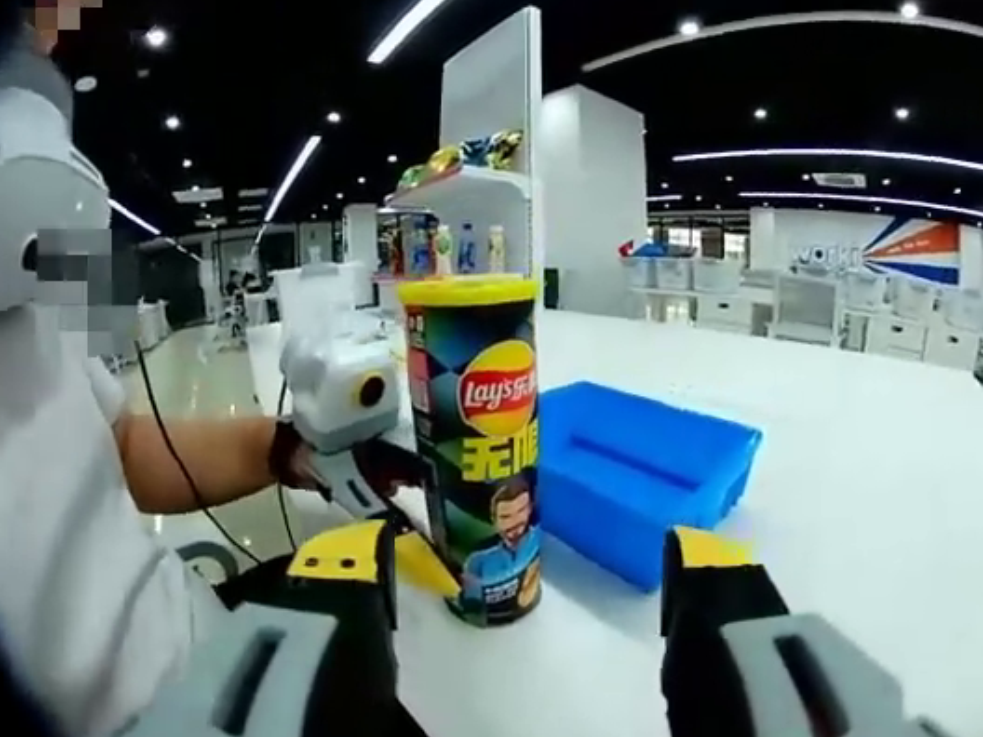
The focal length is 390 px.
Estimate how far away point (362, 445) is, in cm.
25.2
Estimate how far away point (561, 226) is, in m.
3.053
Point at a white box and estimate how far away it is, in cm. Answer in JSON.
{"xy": [673, 270], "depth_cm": 267.6}
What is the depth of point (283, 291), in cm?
100.6
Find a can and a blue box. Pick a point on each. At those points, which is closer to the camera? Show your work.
Can: pixel (470, 326), depth ≈ 16.4 cm
Blue box: pixel (632, 466), depth ≈ 39.2 cm
Comparison: 16.4 < 39.2
Closer: can
